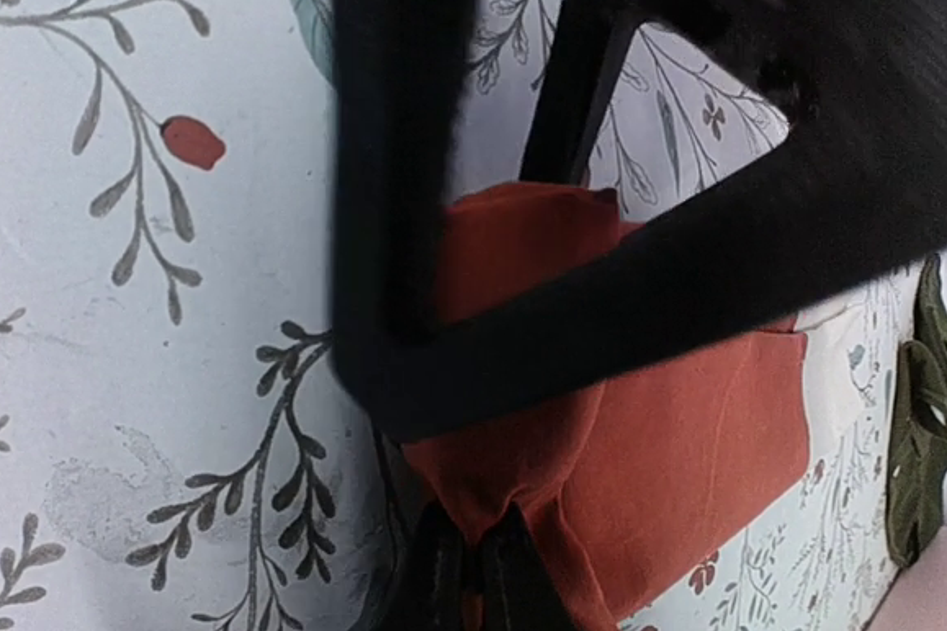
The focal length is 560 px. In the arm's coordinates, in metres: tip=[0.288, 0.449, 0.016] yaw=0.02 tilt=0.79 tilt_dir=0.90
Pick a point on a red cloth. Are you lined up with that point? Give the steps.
Red cloth: pixel (635, 473)
Going straight down, the gripper lands at: (452, 510)
Gap right in the image ≈ 0.044 m
Gap up in the image ≈ 0.000 m
Image right, in the arm's axes = (cos(yaw), sin(yaw)) = (cos(0.02), sin(0.02)) = (1.000, 0.020)
Image up, in the arm's axes = (-sin(yaw), cos(yaw)) = (-0.020, 1.000)
Move = gap right × image right + gap up × image up = 0.044 × (1.000, 0.020) + 0.000 × (-0.020, 1.000) = (0.044, 0.001) m
Goal = tip + move = (0.288, 0.449) + (0.044, 0.001) = (0.332, 0.450) m
Length of the move = √(0.044² + 0.001²) = 0.044 m
Lined up (within 0.02 m)? 0.044 ≥ 0.02, so no
